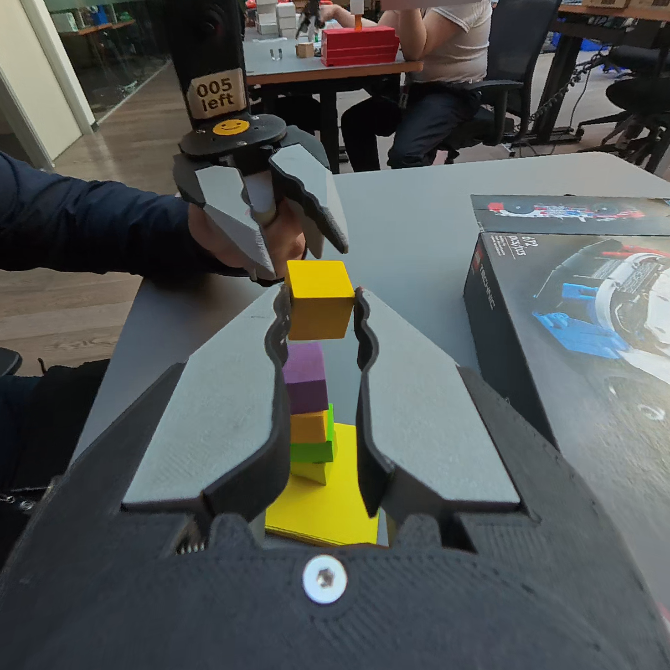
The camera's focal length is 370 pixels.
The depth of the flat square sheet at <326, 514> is 0.2m.
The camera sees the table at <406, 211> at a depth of 0.5m.
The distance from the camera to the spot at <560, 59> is 2.5m.
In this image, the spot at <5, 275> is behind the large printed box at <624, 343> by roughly 1.5m.
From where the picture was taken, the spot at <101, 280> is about 1.7m away.
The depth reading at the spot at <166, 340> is 0.3m.
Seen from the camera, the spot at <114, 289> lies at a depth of 1.7m.
